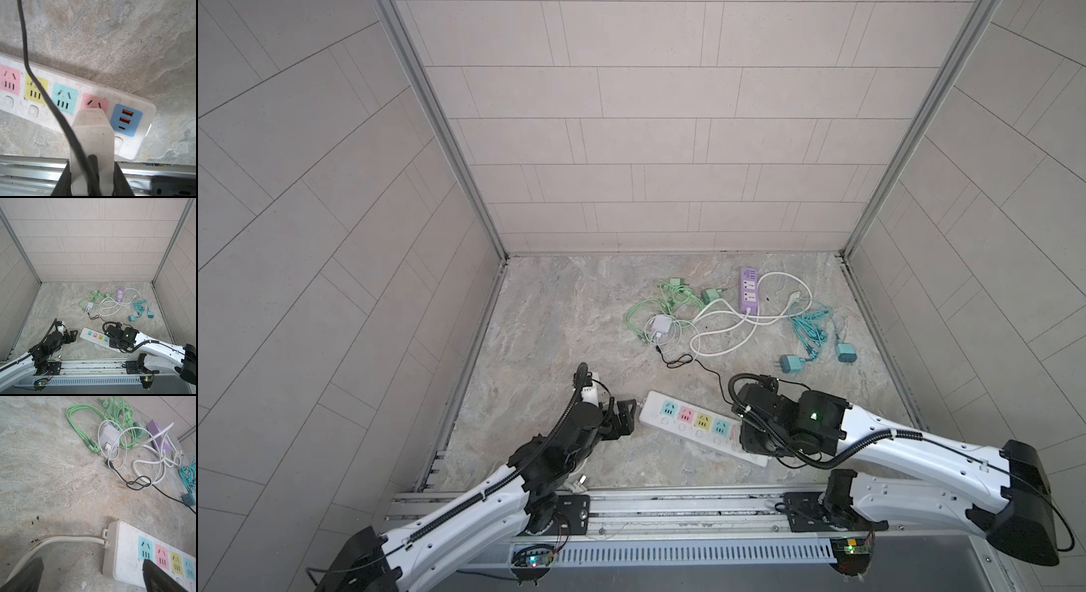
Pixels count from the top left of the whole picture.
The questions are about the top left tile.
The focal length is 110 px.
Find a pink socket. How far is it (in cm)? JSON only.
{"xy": [95, 101], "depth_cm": 14.0}
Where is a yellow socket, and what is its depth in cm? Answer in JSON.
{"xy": [35, 90], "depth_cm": 15.2}
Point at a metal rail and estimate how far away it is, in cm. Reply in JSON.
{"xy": [180, 171], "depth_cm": 16.2}
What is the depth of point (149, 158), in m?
0.177
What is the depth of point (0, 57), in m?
0.150
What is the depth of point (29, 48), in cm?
17.1
